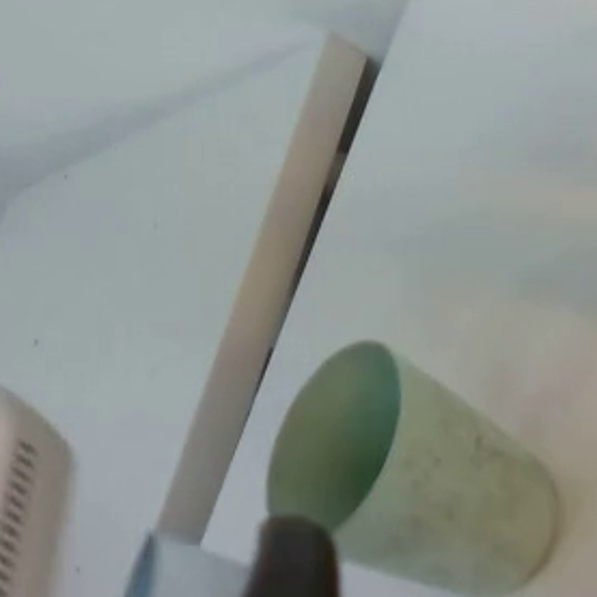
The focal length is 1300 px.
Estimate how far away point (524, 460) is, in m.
0.414
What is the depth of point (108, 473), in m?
0.667
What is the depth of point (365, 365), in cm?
41.7
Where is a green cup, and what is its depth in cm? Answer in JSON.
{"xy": [425, 492], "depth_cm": 37.9}
